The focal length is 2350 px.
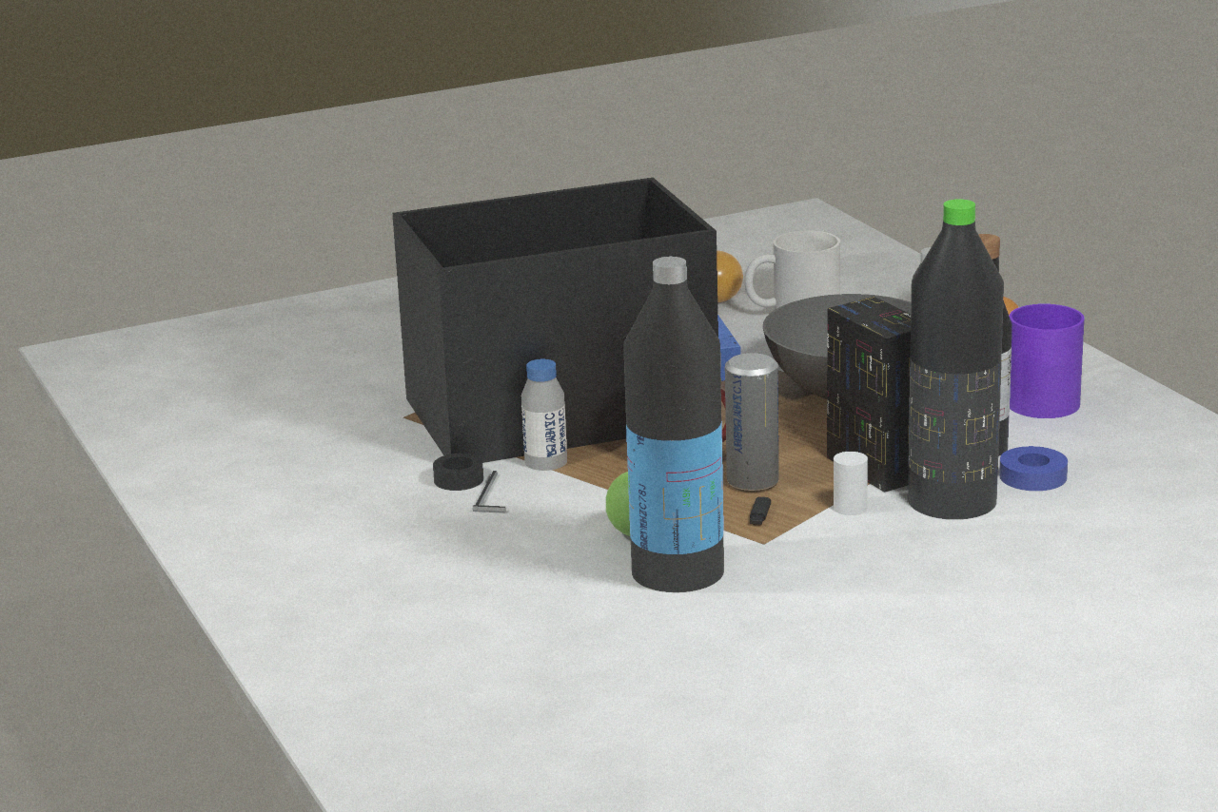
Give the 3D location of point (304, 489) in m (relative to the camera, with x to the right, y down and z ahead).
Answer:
(-0.315, 0.086, 2.426)

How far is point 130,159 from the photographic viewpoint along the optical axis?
664.1 cm

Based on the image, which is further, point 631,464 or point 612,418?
point 612,418

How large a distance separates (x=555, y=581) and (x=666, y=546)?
0.393ft

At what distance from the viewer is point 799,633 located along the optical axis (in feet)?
6.91

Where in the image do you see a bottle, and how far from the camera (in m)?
[674, 438], 2.125 m

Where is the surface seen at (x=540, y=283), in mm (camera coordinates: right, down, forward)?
(-71, -126, 2414)

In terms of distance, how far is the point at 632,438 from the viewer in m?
2.15

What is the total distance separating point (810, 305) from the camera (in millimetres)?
2676

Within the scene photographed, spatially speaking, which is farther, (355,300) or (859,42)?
(859,42)

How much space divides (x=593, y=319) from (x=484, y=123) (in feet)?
14.67

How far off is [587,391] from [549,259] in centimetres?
15.7

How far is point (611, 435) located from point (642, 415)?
1.246ft

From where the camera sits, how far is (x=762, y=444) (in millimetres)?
2356

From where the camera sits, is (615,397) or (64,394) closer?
(615,397)

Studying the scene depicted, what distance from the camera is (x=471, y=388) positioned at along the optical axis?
2.43 metres

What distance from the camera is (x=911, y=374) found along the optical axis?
228.8 cm

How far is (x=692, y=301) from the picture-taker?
6.925 feet
